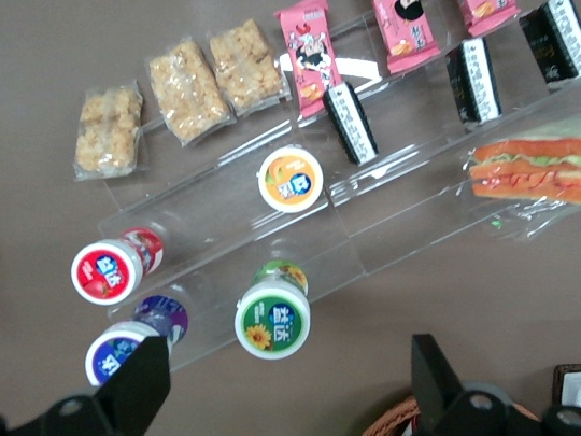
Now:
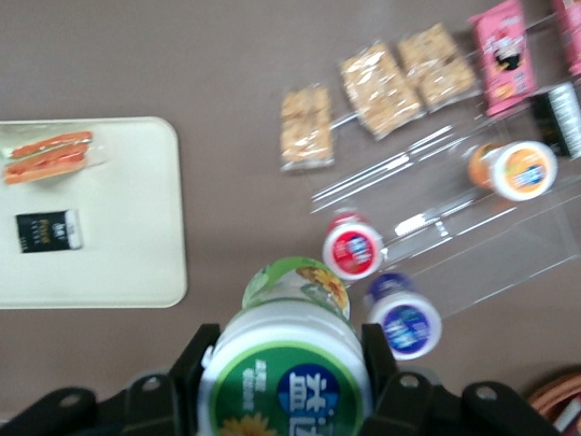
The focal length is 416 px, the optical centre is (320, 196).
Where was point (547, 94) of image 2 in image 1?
[327, 93]
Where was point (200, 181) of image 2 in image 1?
[3, 192]
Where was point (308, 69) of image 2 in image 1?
[117, 69]
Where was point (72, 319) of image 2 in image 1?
out of view
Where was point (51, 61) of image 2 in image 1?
out of view
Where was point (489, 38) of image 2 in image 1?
[290, 34]
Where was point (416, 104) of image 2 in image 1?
[217, 108]
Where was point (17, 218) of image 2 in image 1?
out of view
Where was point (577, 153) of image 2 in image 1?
[362, 159]
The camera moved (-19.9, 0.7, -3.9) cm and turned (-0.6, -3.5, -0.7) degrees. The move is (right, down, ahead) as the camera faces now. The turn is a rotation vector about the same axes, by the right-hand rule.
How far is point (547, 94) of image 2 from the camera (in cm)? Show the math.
In image 1: (327, 93)
Lens distortion: small
With the camera's turn undone = (327, 93) rotated by (0.6, 3.5, 0.7) degrees = (354, 88)
Parallax in x = 354 - 547 = -193 px
Pixels from centre = 354 - 320 = 34 px
Depth = (focal length * move right - pixels from centre * move ahead) / parallax = (416 * (-19.9) - 34 * (-3.9)) / (-193) = (-8278.4 - (-132.6)) / (-193) = -8145.8 / (-193) = 42.2 cm
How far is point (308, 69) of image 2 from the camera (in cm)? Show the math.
In image 1: (117, 69)
Lens distortion: small
With the camera's turn undone = (117, 69) rotated by (0.6, 3.5, 0.7) degrees = (149, 65)
Parallax in x = 149 - 308 = -159 px
Pixels from centre = 149 - 320 = -171 px
Depth = (focal length * move right - pixels from centre * move ahead) / parallax = (416 * (-19.9) - (-171) * (-3.9)) / (-159) = (-8278.4 - 666.9) / (-159) = -8945.3 / (-159) = 56.3 cm
